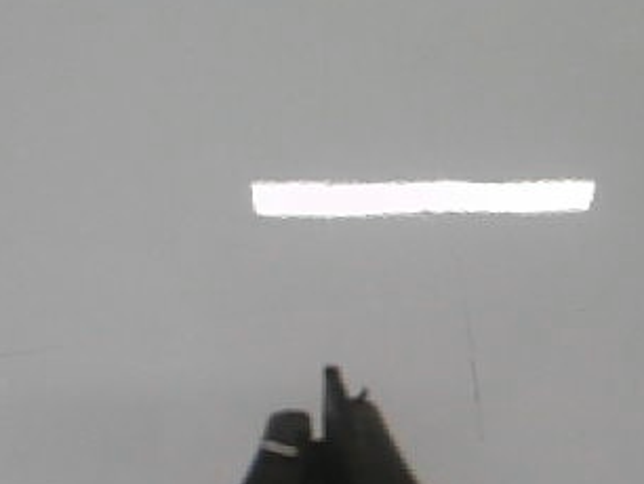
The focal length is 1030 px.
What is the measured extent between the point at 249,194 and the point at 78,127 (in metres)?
0.066

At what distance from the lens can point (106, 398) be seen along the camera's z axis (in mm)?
367

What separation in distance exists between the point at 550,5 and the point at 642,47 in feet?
0.118

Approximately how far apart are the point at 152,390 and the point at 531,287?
0.138 meters

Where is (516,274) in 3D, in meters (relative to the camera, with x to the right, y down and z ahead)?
(0.068, 0.011, 0.365)

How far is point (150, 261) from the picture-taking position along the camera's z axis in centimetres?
36.8

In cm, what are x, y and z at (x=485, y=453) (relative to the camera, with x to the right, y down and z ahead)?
(5.6, 7.3, 36.3)

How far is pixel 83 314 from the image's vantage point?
36.8 centimetres

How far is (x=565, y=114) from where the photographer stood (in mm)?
368

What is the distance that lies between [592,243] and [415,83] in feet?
0.275

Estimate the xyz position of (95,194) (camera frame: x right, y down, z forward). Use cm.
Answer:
(-8.1, -1.7, 37.0)

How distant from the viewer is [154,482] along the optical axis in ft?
1.199

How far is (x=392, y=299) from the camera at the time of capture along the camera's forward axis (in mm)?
366

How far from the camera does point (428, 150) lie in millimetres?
368

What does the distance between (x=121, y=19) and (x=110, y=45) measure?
1.0 cm

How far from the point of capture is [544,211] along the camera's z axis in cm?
36.6

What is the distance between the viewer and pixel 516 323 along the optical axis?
1.196ft
